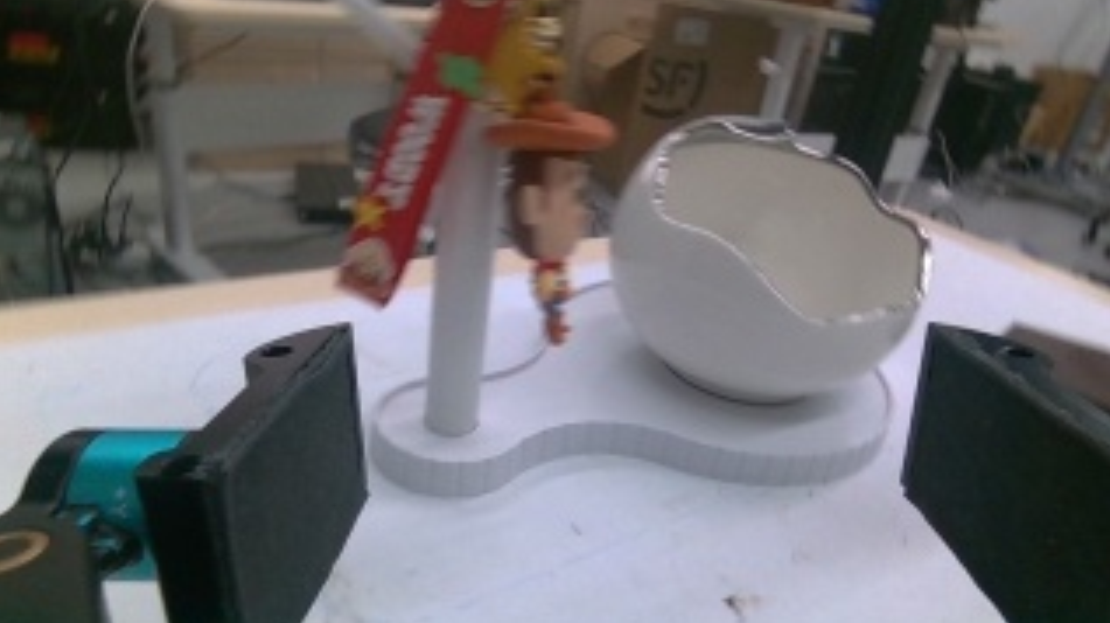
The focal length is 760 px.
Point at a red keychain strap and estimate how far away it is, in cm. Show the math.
Position in the image: (446, 85)
Edge pixels: (400, 106), (455, 129)
Span in the image = √((455 − 400)² + (129 − 106)²) = 60 px
Real span ≈ 1.6 cm
Distance = focal length × real span ÷ span in the image = 760 × 1.6 ÷ 60 = 20.3 cm
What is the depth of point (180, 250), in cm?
175.4
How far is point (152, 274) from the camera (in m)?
1.733
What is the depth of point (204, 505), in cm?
6.6
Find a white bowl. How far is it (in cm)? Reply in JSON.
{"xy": [807, 260], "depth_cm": 37.6}
